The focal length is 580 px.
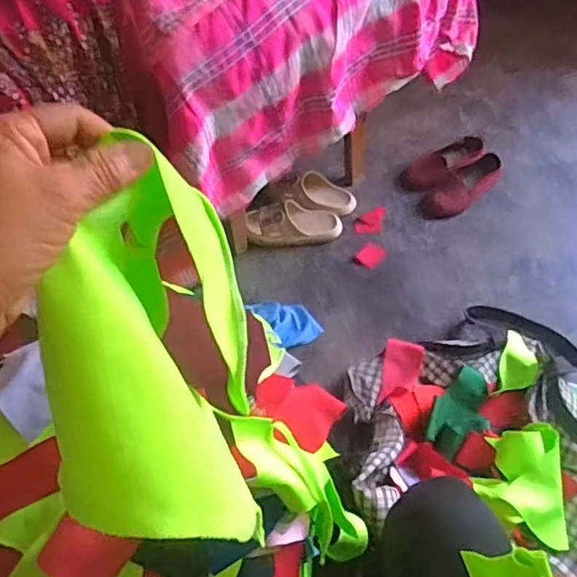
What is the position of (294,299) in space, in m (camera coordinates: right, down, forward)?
(0.013, 0.022, 1.230)

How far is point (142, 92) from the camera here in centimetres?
82.9

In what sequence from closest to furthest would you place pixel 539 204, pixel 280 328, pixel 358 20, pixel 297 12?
pixel 297 12, pixel 358 20, pixel 280 328, pixel 539 204

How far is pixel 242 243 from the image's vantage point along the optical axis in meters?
1.269

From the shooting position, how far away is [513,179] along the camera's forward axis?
143.6cm

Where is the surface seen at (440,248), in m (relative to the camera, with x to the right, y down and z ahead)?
(0.342, -0.089, 1.311)

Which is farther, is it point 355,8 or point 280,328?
point 280,328

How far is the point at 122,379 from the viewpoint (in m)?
0.288

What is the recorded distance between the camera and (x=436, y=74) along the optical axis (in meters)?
1.311

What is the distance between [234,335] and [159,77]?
1.904 ft

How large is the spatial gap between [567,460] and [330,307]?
51.4cm

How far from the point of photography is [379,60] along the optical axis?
1.026m

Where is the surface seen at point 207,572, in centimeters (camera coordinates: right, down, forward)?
(-6.8, 24.2, 49.5)

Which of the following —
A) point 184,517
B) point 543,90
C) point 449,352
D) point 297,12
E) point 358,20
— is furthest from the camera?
point 543,90

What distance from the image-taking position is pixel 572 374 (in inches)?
42.11

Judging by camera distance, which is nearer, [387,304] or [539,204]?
[387,304]

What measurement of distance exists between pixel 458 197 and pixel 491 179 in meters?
0.130

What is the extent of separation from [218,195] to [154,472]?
0.732 meters

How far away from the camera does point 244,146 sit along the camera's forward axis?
0.955 m

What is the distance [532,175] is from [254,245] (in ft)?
2.372

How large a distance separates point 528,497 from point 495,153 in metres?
0.849

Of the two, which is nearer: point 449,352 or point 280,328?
point 449,352

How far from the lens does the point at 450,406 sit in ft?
3.238
